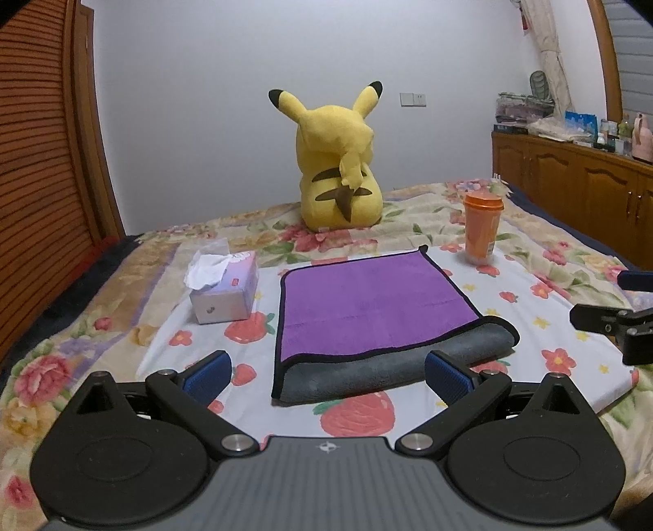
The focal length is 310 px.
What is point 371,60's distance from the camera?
54.40 inches

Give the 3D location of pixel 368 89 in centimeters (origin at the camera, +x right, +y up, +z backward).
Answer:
(11.6, 58.3, -77.9)

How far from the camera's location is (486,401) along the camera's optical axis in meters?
0.074

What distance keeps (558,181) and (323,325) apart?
1.525m

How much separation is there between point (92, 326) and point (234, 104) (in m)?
1.447

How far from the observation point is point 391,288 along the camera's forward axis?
19.04 inches

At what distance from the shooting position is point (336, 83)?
1436 mm

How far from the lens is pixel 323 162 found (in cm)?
74.7

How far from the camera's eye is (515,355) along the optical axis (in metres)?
0.317

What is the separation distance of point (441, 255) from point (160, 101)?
171.4 centimetres

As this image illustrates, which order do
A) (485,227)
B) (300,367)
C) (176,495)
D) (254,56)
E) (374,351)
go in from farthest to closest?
1. (254,56)
2. (485,227)
3. (374,351)
4. (300,367)
5. (176,495)

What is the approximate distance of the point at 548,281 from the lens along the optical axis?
480mm

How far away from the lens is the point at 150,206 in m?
1.596

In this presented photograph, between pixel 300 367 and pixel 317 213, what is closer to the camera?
pixel 300 367

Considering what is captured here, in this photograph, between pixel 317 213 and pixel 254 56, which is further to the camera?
pixel 254 56

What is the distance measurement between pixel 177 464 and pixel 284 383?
0.842ft

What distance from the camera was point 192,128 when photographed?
1430 millimetres

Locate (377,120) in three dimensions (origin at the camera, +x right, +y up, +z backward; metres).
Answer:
(0.270, 0.936, -1.563)

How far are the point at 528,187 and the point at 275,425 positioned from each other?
1.826 metres

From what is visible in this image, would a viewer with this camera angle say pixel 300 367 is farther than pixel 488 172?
No

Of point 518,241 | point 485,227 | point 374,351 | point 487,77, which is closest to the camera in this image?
point 374,351

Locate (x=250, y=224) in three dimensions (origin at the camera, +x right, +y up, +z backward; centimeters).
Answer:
(-25.7, 18.6, -94.6)

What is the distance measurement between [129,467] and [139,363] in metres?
0.416
